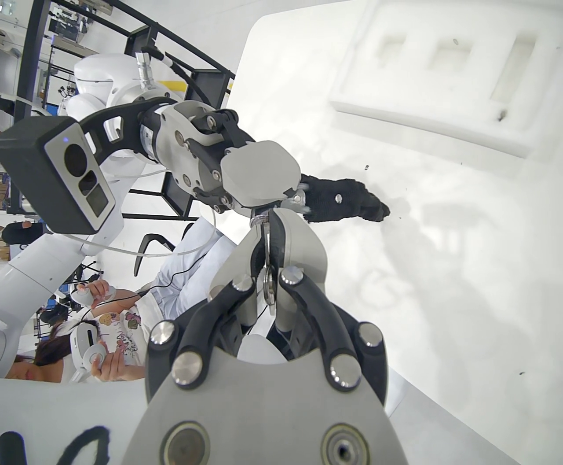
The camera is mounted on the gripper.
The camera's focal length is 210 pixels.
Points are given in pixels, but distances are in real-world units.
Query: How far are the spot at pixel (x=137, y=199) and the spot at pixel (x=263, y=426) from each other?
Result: Approximately 3114 mm.
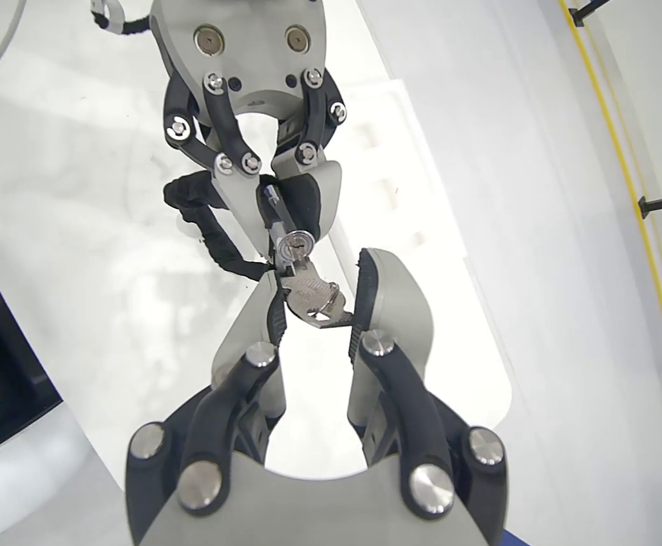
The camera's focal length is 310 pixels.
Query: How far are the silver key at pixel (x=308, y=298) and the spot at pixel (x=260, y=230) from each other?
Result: Approximately 48 mm.
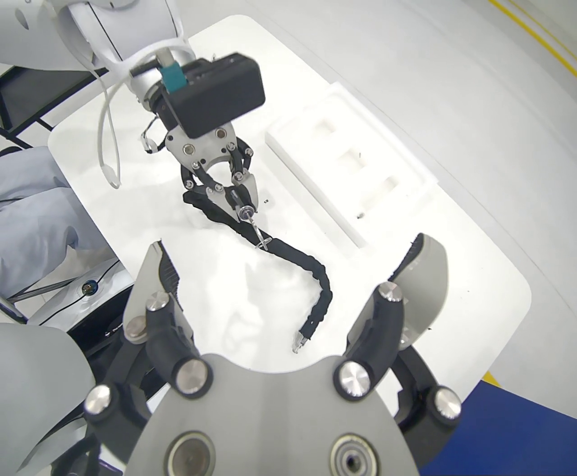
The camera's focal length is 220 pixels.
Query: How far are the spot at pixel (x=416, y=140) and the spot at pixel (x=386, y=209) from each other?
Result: Approximately 1049 mm.
